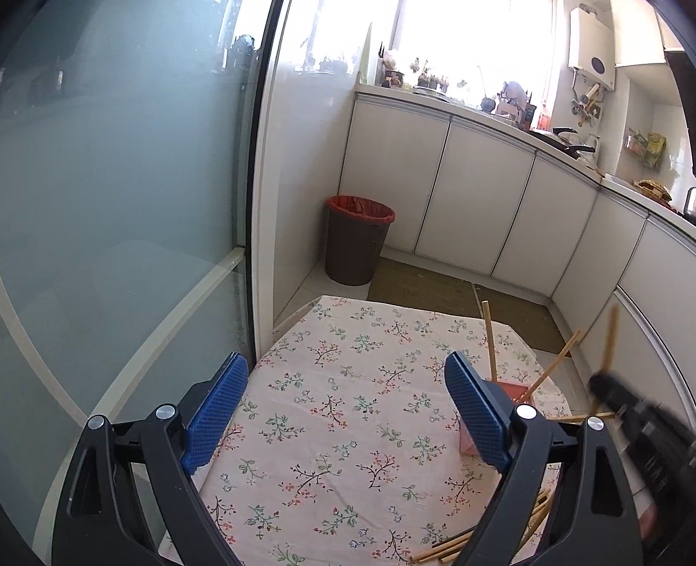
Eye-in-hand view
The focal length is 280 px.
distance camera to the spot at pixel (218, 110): 19 cm
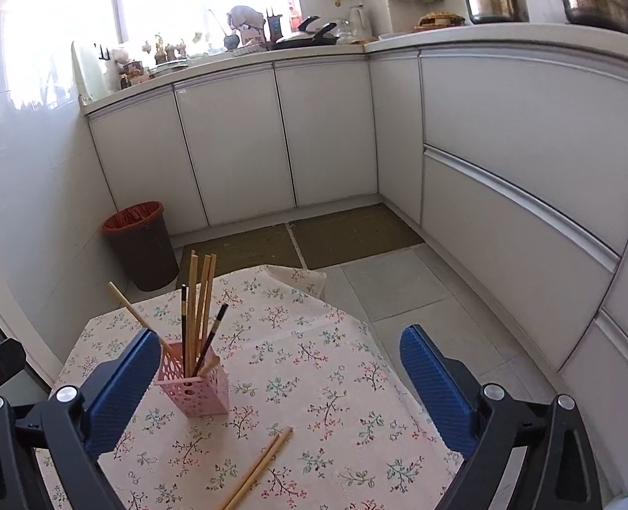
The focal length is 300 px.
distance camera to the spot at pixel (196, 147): 108 cm
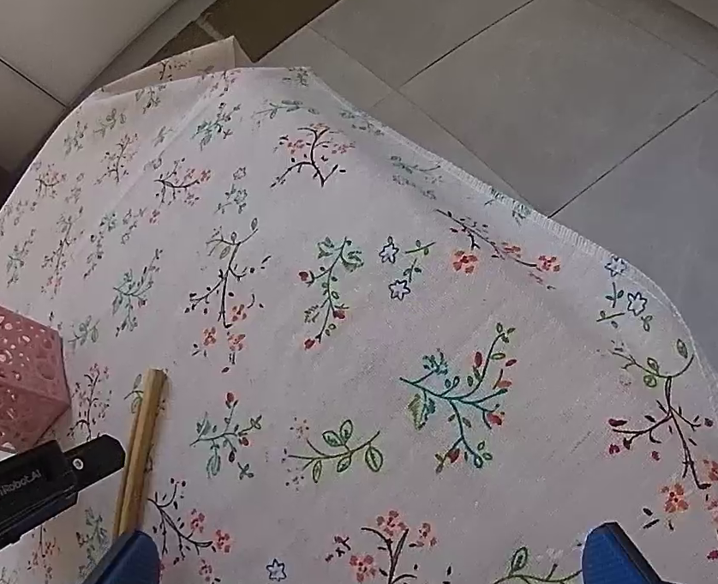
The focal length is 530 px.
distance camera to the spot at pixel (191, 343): 27 cm
